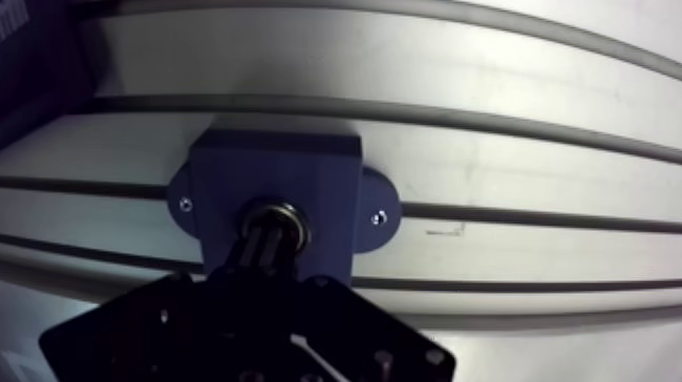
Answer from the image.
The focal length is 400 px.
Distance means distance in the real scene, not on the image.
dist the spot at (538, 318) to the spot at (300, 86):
0.210 metres
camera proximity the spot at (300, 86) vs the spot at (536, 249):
The spot at (300, 86)
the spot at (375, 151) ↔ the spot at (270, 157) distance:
0.052 metres
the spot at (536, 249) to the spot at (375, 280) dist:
0.098 metres
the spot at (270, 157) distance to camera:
0.165 metres
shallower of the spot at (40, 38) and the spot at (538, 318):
The spot at (40, 38)
